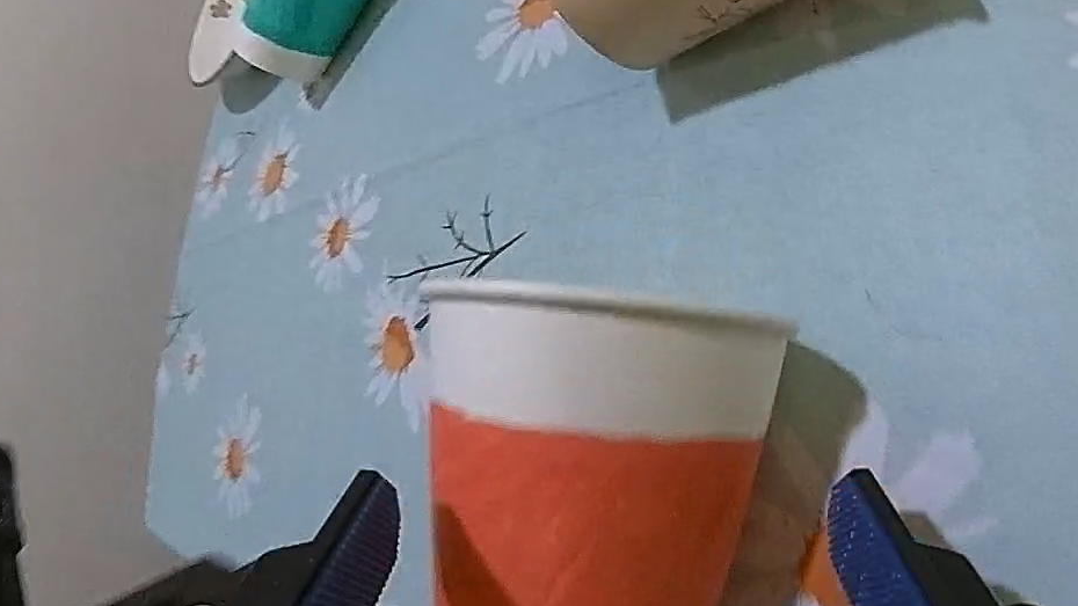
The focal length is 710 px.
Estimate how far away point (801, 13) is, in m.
0.174
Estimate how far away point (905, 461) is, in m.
0.135
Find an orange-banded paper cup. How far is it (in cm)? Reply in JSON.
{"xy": [598, 431], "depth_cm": 11.0}
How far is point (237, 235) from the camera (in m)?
0.385
